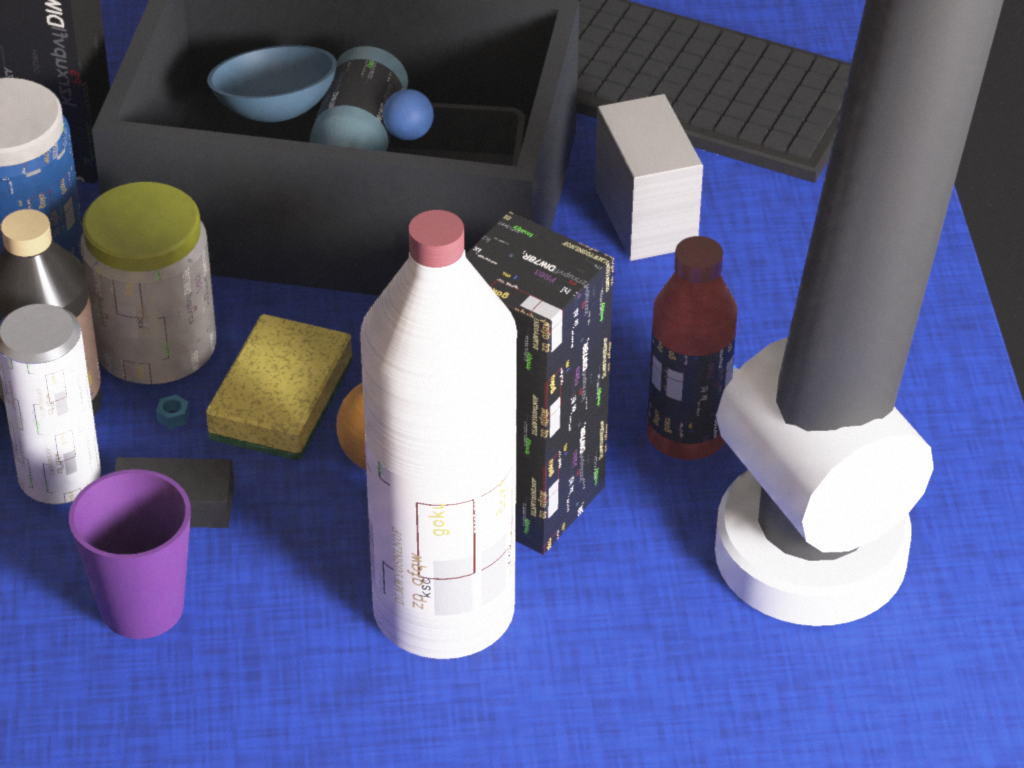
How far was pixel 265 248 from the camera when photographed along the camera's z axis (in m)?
1.95

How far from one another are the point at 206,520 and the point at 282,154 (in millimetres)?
259

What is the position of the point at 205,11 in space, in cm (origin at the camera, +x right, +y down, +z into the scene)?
(-22.3, -27.1, 205.4)

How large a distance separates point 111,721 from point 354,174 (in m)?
0.42

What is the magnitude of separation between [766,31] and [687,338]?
0.48 metres

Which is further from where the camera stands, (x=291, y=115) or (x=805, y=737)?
(x=291, y=115)

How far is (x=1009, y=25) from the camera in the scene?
133.74 inches

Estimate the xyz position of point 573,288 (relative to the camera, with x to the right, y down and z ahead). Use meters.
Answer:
(0.036, -0.056, 1.671)

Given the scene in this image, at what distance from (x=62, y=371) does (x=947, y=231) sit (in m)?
0.66

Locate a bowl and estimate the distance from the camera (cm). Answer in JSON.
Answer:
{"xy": [273, 81], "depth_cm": 201.9}

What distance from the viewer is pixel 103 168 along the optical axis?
6.309ft

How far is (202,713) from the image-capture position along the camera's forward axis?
1697 millimetres

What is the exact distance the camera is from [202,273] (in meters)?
1.86

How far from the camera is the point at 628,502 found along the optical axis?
1822 millimetres

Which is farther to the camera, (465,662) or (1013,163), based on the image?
(1013,163)

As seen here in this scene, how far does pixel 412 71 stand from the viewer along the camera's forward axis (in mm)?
2060

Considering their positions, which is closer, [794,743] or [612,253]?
[794,743]

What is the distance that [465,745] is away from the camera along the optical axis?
1680 mm

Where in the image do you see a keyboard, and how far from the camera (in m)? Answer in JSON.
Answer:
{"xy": [714, 84], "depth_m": 2.108}
